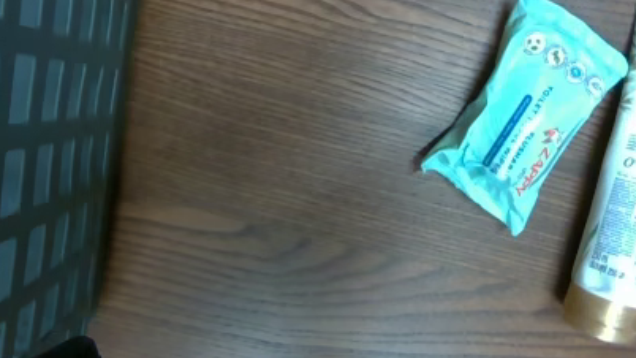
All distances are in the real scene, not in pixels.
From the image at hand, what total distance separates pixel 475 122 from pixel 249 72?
148mm

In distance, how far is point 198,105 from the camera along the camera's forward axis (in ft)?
1.14

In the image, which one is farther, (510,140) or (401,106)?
(401,106)

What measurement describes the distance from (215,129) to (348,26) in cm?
11.0

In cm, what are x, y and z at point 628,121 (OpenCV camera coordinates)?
(19.2, -3.6, 30.0)

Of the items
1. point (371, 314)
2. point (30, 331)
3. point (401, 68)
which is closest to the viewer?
point (30, 331)

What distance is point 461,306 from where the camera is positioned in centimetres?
34.9

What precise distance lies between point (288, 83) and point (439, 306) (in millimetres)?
183

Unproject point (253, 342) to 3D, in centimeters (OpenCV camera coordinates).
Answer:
(-4.4, 11.6, 36.6)

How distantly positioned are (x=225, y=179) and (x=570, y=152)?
0.23 metres

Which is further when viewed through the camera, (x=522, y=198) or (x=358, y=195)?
(x=358, y=195)

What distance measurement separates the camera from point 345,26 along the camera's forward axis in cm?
33.0

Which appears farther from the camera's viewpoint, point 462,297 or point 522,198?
point 462,297

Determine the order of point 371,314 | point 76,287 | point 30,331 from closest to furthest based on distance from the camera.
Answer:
point 30,331
point 76,287
point 371,314

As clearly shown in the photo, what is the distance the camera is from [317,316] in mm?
360

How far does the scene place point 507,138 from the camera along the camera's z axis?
0.30m

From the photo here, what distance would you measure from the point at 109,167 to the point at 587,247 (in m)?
0.30

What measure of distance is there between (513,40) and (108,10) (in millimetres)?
224

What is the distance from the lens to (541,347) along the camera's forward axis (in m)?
0.35

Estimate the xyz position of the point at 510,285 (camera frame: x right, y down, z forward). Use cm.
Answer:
(13.3, 7.4, 34.4)

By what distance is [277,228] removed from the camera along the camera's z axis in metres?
0.35

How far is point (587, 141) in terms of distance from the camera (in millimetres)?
325

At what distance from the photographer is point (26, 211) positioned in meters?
0.23
